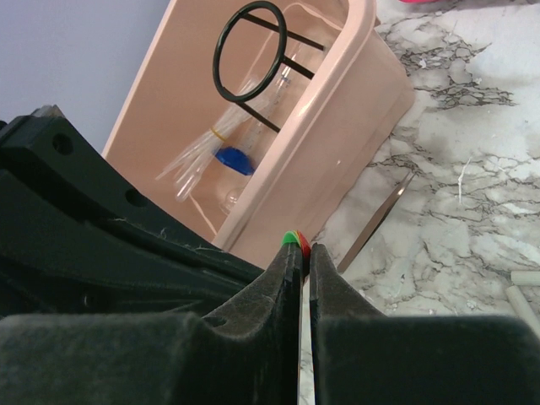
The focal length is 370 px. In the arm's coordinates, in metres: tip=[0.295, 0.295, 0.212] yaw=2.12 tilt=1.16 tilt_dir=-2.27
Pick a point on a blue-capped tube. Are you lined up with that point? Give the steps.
Blue-capped tube: pixel (234, 159)
Spot straight below the gripper: (454, 261)
Error right in the picture ≈ -0.223 m
Error up in the picture ≈ 0.120 m
Picture right, in the arm's axes = (cos(yaw), sin(yaw)) = (cos(2.12), sin(2.12)) = (-0.522, 0.853)
Picture up, in the arm's axes = (-sin(yaw), cos(yaw)) = (-0.853, -0.522)
Move = error right × picture right + error up × picture up = -0.223 × (-0.522, 0.853) + 0.120 × (-0.853, -0.522) = (0.014, -0.253) m
Target = tip + move = (0.295, 0.295) + (0.014, -0.253) = (0.309, 0.042) m
Length of the move = √(0.014² + (-0.253)²) = 0.253 m
Lined up (within 0.02 m)? 0.253 ≥ 0.02, so no
